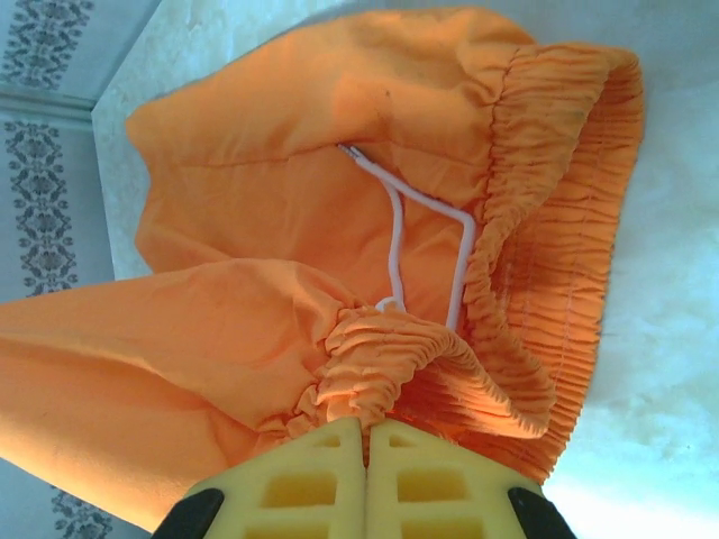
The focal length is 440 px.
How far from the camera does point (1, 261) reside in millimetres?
633

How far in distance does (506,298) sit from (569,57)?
0.109 m

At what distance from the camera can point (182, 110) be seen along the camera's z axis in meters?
0.417

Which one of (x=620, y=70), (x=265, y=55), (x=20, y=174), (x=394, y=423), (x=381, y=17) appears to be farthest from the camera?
(x=20, y=174)

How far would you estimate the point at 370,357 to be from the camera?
10.6cm

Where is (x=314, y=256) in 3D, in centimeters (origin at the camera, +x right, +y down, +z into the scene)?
(-3.2, -1.2, 31.0)

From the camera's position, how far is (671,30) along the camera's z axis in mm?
168

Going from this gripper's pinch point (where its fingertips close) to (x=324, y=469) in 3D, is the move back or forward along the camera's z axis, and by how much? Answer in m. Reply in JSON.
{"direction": "back", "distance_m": 0.023}

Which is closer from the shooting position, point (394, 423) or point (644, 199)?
point (394, 423)

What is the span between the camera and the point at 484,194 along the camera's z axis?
213mm

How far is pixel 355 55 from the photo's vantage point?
0.255 meters

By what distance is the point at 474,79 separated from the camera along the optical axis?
8.13 inches

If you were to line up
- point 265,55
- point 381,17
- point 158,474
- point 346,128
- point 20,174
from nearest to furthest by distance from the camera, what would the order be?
point 158,474 < point 381,17 < point 346,128 < point 265,55 < point 20,174

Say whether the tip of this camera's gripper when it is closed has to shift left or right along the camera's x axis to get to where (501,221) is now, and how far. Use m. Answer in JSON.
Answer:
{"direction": "right", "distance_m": 0.063}

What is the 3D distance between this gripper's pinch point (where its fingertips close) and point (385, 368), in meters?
0.017

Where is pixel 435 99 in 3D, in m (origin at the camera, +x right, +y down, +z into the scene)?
(0.038, -0.087, 0.219)

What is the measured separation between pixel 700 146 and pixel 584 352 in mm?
93

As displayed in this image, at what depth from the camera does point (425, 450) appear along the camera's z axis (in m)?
0.075

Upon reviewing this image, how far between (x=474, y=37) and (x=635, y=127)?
0.084 metres

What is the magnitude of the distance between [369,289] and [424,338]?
167 millimetres

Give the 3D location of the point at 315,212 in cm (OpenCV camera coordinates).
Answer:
(-3.0, -4.2, 30.1)

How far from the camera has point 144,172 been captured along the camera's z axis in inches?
21.60

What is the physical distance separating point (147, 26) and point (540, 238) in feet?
1.710

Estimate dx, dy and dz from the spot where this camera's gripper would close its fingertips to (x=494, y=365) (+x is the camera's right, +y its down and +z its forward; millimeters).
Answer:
(58, 5, 99)

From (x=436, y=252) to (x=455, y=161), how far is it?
0.164 ft

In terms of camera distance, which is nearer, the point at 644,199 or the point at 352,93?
the point at 644,199

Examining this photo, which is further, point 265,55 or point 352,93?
point 265,55
